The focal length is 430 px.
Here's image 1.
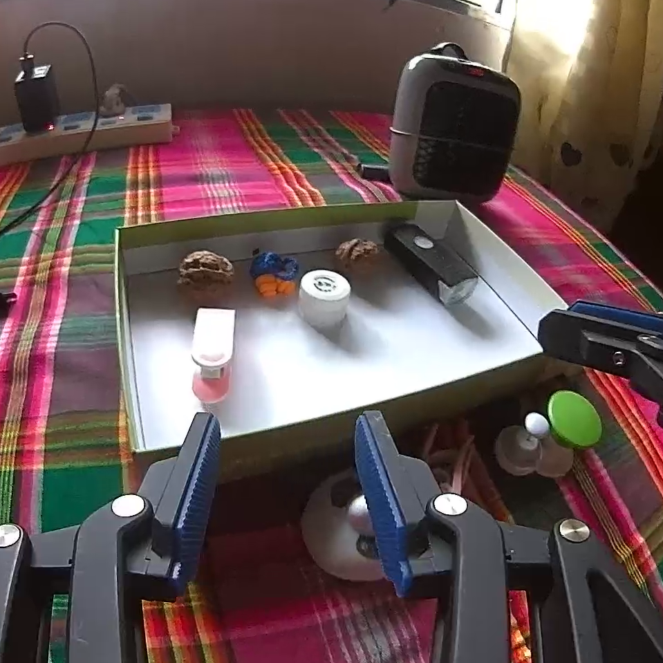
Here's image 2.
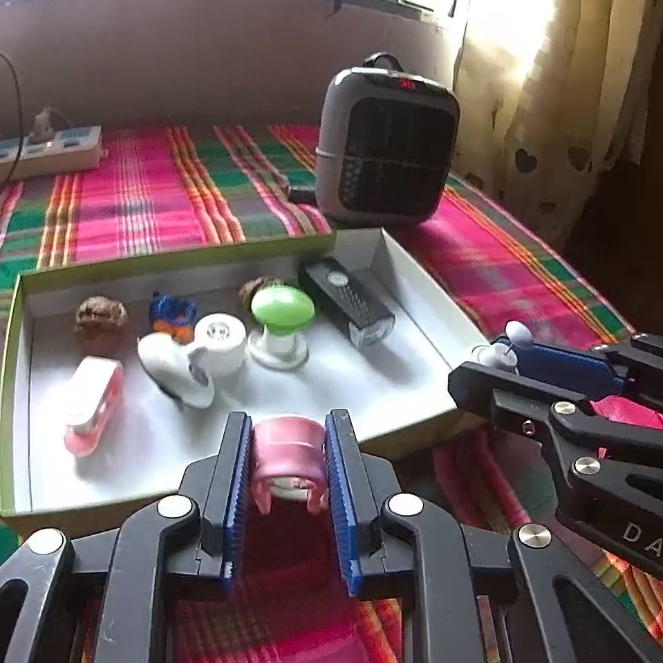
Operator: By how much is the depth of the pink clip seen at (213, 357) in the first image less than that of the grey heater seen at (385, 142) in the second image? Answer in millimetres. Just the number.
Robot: 136
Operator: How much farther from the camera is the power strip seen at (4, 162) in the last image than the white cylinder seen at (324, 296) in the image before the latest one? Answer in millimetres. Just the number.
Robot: 128
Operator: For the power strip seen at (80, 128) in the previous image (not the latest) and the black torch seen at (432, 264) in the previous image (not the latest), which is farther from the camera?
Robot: power strip
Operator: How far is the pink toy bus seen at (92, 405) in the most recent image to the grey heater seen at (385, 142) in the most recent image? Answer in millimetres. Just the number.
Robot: 277
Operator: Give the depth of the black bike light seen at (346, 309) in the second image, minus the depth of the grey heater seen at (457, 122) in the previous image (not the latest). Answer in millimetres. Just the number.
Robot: -71
